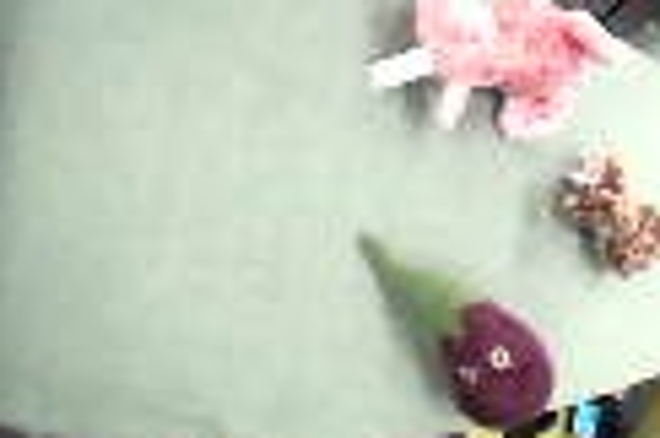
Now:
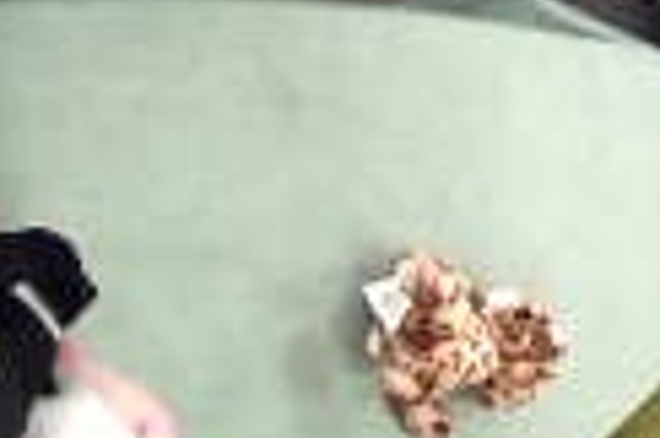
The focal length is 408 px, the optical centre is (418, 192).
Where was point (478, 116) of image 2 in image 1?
[619, 107]
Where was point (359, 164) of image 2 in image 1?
[565, 108]
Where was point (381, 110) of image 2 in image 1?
[578, 86]
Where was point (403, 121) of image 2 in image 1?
[586, 95]
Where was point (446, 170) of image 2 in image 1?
[600, 129]
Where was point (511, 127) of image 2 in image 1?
[634, 121]
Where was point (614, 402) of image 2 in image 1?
[658, 349]
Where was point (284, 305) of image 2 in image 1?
[520, 163]
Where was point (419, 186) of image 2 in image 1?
[587, 132]
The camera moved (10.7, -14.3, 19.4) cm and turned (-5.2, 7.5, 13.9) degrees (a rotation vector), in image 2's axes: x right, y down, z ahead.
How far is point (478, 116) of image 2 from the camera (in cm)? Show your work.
Same point in image 1: (619, 107)
Lens distortion: too large to triangulate
Estimated depth ≈ 29.0 cm
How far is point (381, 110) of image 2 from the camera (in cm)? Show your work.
Same point in image 1: (578, 86)
Lens distortion: too large to triangulate
Estimated depth ≈ 24.5 cm
